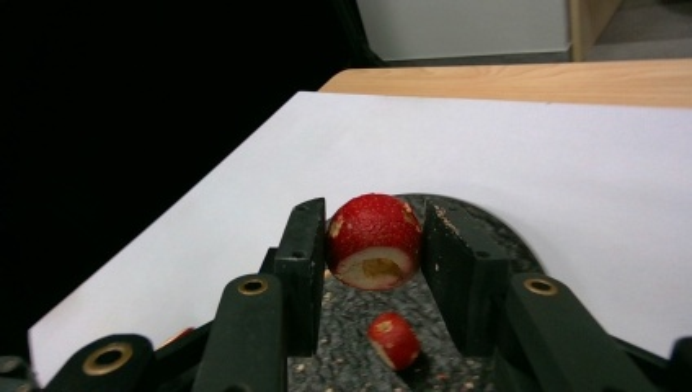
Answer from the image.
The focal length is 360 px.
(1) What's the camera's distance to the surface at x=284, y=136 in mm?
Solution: 521
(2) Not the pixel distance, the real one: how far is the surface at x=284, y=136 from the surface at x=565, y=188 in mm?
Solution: 374
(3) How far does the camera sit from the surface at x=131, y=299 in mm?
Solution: 406
